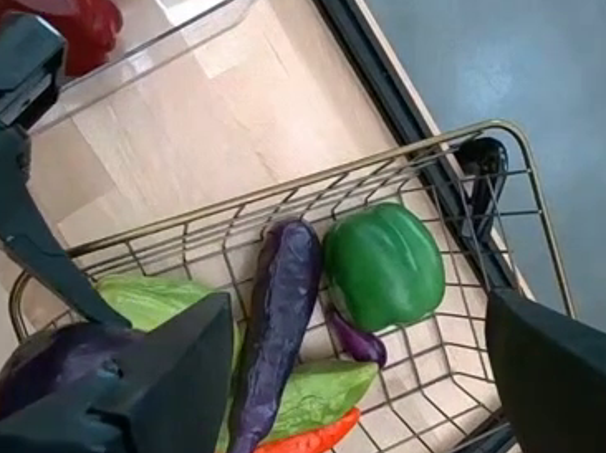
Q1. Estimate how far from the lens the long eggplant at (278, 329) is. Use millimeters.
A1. Around 341 mm

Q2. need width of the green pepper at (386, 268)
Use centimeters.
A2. Around 7.5 cm

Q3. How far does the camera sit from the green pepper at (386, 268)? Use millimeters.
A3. Around 340 mm

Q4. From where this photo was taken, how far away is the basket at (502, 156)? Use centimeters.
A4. Around 40.0 cm

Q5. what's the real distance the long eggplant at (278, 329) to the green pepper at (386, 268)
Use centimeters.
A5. Around 7.8 cm

